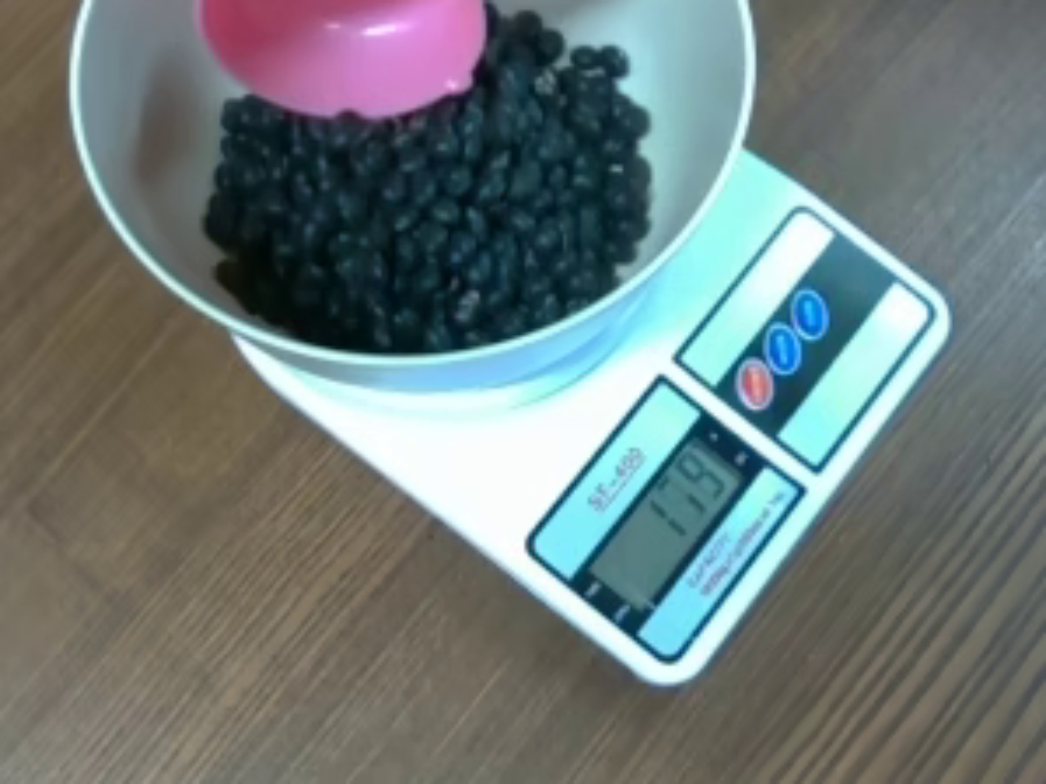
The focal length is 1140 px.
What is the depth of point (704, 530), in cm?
33.2
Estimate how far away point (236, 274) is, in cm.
31.9
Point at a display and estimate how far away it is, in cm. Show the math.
Location: (659, 533)
Opposite edges: (615, 593), (716, 455)
Span in the image = √((716 − 615)² + (593 − 455)²) = 171 px
Actual span ≈ 5.1 cm
Distance from the camera = focal length × actual span / span in the image = 1140 × 5.1 / 171 = 34.0 cm
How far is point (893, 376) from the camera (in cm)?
34.6
